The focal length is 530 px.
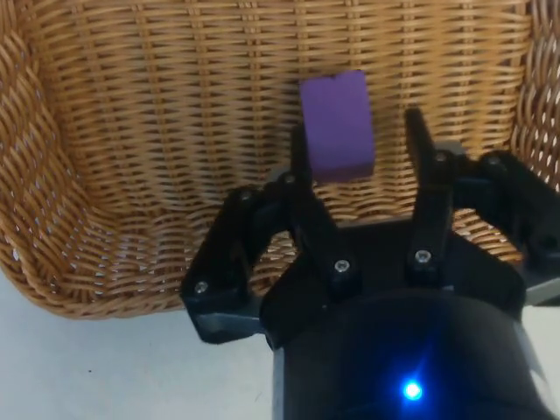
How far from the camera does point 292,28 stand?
250mm

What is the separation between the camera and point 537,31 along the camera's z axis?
256 mm

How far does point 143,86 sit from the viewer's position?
26.3 centimetres

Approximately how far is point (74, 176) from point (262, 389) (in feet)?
0.80

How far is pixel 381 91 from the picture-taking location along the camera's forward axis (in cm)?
27.1

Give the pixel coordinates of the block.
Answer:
(336, 126)

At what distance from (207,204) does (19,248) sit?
0.327ft

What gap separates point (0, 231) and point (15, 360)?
19.4cm

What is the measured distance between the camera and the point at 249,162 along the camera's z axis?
0.961 feet

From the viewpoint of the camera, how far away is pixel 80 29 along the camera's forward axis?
246 mm

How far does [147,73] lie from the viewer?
25.9 centimetres

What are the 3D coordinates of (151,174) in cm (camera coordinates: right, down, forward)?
(-7.2, -2.5, 29.4)

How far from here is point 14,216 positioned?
254mm

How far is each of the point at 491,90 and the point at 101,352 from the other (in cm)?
31.9

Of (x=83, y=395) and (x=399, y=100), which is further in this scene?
(x=83, y=395)

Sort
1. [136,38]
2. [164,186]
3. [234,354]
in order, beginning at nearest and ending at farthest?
[136,38]
[164,186]
[234,354]

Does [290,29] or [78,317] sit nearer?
[290,29]

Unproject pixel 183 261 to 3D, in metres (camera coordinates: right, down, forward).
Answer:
(-0.054, 0.023, 0.294)
